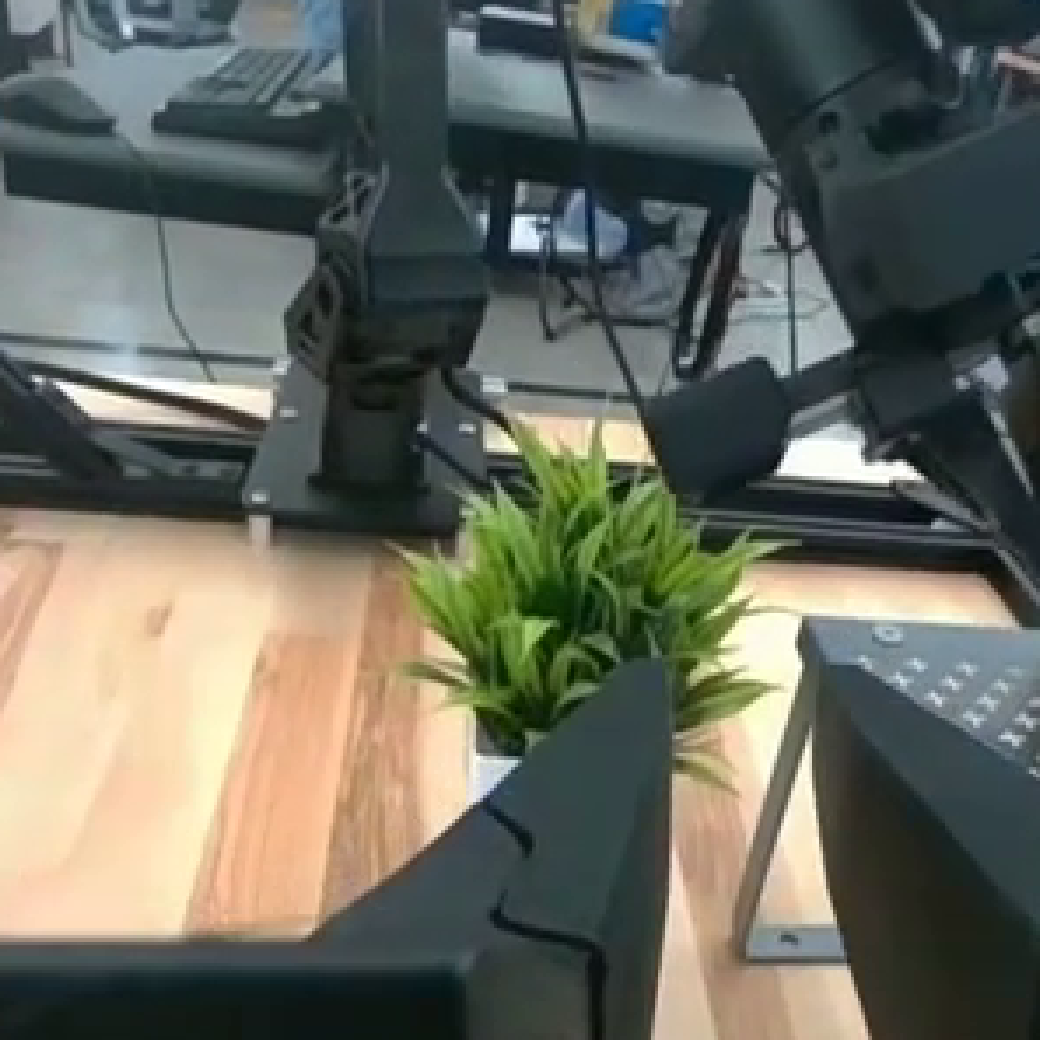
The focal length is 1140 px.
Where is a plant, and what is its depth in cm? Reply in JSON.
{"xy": [583, 590], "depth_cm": 35.7}
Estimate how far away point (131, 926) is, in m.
0.38
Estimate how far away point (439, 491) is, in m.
0.64
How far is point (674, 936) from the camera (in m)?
0.41
